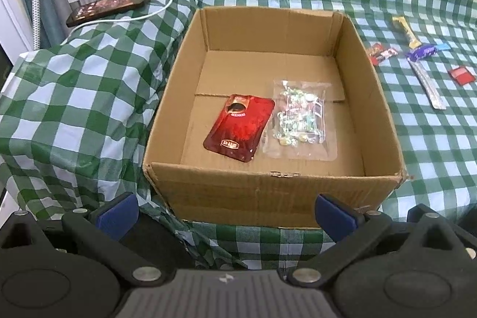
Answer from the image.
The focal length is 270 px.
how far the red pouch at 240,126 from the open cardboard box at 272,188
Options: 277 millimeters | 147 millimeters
147 millimeters
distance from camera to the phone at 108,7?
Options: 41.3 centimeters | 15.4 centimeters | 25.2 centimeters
41.3 centimeters
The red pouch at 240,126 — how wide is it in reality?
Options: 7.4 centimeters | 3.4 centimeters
7.4 centimeters
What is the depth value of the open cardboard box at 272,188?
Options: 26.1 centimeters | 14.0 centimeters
26.1 centimeters
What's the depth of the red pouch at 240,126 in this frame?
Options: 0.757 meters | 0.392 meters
0.392 meters
